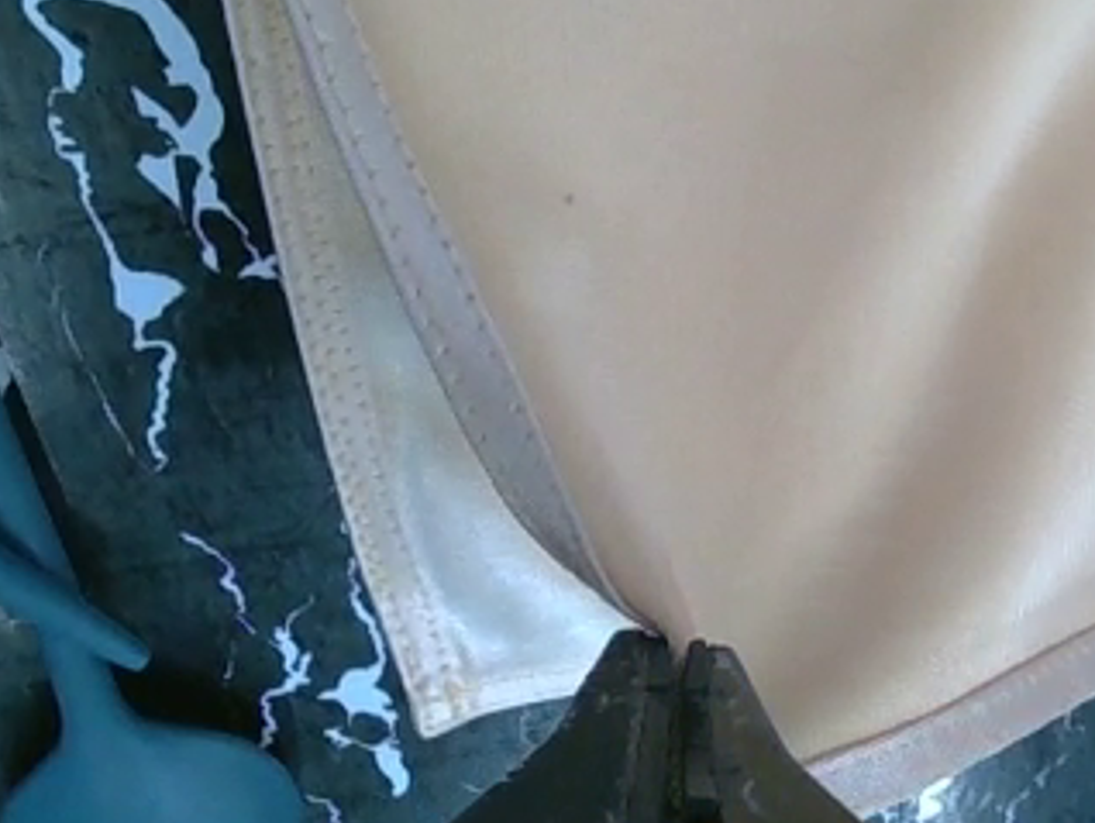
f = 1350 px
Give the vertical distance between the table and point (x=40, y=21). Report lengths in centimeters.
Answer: 0.0 centimetres
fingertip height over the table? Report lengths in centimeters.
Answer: 5.9 centimetres
